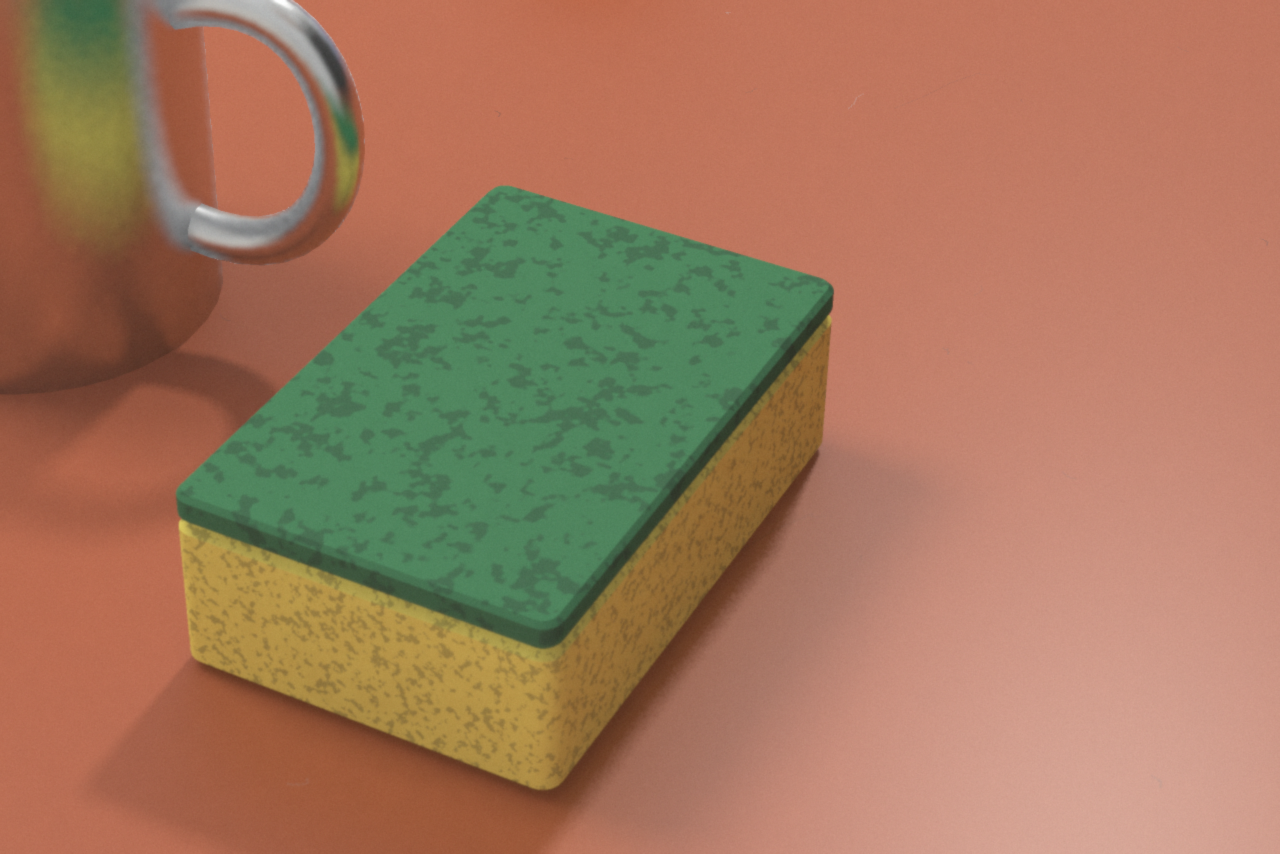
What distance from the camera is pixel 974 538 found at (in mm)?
539

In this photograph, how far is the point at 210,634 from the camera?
498 mm

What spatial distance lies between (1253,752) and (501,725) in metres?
0.13

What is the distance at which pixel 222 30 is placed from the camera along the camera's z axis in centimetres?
68.8

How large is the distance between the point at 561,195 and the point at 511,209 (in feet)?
0.26

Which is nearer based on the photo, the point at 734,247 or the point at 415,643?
the point at 415,643

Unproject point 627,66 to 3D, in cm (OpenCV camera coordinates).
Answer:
(-0.3, -8.6, 67.9)

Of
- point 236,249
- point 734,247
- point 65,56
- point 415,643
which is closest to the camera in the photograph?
point 415,643

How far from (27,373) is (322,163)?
7.4 centimetres

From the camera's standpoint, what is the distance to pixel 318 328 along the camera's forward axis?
589 mm

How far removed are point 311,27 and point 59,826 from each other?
161 mm

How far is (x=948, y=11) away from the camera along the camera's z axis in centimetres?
70.4

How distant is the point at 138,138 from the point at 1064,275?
0.655 feet

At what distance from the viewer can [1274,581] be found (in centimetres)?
53.1

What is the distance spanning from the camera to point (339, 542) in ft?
1.55

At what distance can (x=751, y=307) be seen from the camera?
53.1 centimetres

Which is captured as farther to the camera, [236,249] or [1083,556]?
[236,249]

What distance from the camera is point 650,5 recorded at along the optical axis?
0.70m

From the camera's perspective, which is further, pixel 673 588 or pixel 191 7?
pixel 191 7

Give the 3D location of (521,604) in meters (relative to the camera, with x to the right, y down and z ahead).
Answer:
(-0.019, 0.029, 0.461)

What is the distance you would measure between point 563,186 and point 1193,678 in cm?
19.8

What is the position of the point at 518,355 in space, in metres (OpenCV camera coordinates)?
(-0.022, -0.013, 0.517)

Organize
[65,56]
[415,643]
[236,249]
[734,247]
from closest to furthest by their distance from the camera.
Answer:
[415,643], [65,56], [236,249], [734,247]
